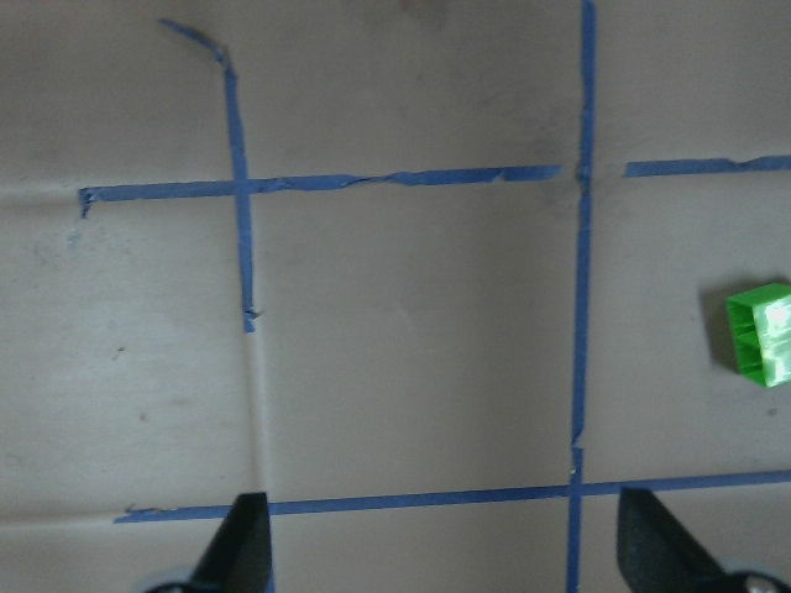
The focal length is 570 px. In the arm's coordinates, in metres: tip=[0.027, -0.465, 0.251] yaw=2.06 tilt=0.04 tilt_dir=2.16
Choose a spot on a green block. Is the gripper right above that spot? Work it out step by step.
Green block: at (759, 311)
Where the gripper would land: (402, 338)
Error right in the picture ≈ 0.242 m
Error up in the picture ≈ 0.018 m
Picture right, in the arm's axes = (cos(yaw), sin(yaw)) = (cos(2.06), sin(2.06)) = (-0.470, 0.883)
Picture up, in the arm's axes = (-sin(yaw), cos(yaw)) = (-0.883, -0.470)
Move = error right × picture right + error up × picture up = 0.242 × (-0.470, 0.883) + 0.018 × (-0.883, -0.470) = (-0.130, 0.205) m
Target = tip + move = (0.027, -0.465) + (-0.130, 0.205) = (-0.103, -0.260) m
Length of the move = √((-0.130)² + 0.205²) = 0.243 m
Lined up (within 0.02 m)? 0.243 ≥ 0.02, so no
